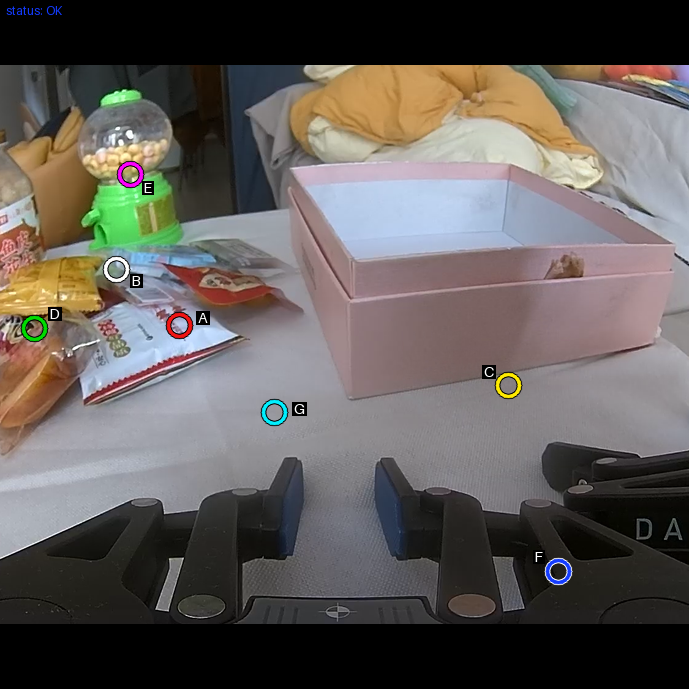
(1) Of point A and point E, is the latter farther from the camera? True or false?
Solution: True.
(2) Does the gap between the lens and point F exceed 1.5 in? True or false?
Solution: True.
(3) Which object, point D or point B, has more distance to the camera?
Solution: point B
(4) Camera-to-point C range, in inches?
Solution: 8.5
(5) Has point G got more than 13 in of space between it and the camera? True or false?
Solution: False.
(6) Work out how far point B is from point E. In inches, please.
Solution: 4.7
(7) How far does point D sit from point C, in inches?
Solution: 9.6
